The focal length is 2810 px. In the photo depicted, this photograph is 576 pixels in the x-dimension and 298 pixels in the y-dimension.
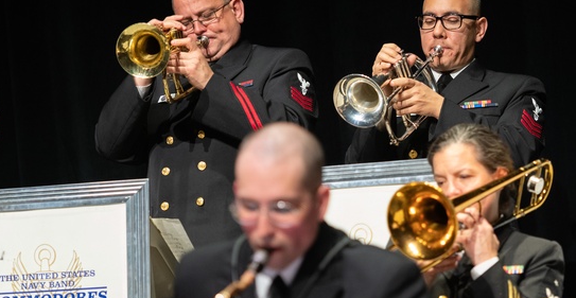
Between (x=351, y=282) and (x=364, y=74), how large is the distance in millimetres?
5915

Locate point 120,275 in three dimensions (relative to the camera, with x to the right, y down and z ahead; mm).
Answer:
(-640, 482, 10736)

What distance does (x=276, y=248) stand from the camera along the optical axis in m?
6.44

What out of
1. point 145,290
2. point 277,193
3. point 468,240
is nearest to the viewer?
point 277,193

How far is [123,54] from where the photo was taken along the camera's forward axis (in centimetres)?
1134

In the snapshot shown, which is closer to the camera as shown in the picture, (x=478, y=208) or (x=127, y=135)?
(x=478, y=208)

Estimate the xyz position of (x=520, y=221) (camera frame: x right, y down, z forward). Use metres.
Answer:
(1.02, 0.32, 12.32)

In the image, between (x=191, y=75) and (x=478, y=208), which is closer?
(x=478, y=208)

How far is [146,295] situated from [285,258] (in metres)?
3.97

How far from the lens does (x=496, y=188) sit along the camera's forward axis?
9.17 m

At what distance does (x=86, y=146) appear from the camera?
14.3 m

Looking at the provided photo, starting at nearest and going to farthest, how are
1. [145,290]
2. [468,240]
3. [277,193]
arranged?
1. [277,193]
2. [468,240]
3. [145,290]

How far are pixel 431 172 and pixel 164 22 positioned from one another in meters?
1.64

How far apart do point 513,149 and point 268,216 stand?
15.3ft

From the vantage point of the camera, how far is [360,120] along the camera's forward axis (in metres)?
11.3

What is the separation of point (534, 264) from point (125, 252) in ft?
6.74

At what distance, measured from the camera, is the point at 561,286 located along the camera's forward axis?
926 cm

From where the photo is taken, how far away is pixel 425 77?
11.8 m

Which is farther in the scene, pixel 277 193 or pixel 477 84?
pixel 477 84

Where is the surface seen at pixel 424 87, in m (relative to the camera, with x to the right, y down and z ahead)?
(0.54, -0.24, 11.12)

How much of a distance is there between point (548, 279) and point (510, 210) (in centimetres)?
55

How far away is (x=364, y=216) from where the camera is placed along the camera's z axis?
1041 cm

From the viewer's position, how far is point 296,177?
640 centimetres
